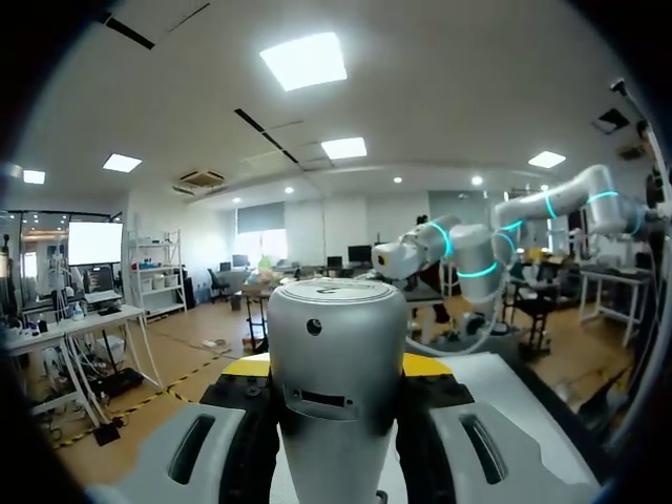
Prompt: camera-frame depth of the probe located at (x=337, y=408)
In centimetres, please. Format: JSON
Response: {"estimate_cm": 6.5}

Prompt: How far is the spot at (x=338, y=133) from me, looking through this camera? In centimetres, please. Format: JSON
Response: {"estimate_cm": 261.8}

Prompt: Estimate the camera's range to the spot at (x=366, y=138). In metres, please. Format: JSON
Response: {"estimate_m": 2.745}

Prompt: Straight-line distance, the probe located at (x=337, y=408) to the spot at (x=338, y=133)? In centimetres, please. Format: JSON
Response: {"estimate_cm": 307.9}

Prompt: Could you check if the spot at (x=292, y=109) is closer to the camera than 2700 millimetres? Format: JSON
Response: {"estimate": true}

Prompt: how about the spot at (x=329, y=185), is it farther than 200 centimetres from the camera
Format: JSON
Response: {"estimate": true}

